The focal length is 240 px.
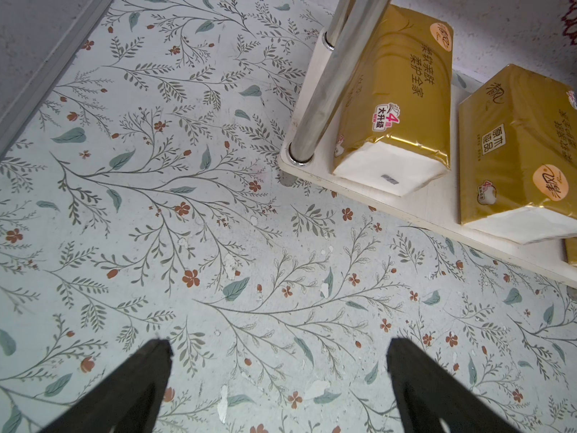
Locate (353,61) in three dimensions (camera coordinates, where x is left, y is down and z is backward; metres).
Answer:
(-0.038, -0.086, -0.142)

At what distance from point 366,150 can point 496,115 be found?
16.7 cm

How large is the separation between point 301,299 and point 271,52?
333mm

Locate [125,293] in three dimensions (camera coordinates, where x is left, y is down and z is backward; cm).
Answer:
(16.8, 7.4, -24.7)

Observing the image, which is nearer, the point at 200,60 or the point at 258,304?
the point at 258,304

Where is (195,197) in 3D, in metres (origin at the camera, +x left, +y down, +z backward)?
(0.110, -0.021, -0.285)

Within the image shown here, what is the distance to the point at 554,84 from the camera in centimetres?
24.9

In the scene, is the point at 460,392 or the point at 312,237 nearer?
the point at 460,392

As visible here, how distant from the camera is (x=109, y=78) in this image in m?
0.299

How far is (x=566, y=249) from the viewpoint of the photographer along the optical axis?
0.289m

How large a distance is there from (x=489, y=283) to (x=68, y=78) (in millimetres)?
599

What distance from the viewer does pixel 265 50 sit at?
35.9 centimetres

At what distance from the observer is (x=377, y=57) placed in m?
0.220

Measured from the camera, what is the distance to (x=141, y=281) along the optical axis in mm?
253

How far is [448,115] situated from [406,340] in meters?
0.199

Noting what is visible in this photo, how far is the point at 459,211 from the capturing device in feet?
0.913

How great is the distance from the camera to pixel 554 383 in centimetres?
32.1

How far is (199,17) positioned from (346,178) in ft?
1.038

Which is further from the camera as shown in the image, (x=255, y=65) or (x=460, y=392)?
(x=255, y=65)

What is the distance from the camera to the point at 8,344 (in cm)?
21.9

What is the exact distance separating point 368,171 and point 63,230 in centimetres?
31.6

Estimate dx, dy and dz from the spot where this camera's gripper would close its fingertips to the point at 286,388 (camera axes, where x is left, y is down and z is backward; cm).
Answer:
(0.1, 12.1, -16.1)

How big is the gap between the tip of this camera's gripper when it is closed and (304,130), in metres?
0.168

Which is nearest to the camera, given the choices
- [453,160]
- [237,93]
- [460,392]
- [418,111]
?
[460,392]

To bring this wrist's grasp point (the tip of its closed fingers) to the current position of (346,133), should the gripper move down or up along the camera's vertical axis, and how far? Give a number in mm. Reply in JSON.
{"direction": "up", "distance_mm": 126}

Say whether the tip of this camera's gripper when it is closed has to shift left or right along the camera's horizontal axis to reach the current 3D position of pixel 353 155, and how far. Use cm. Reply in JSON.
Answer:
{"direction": "right", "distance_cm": 5.9}

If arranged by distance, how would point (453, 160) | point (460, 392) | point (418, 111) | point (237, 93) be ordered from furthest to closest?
point (237, 93), point (453, 160), point (418, 111), point (460, 392)
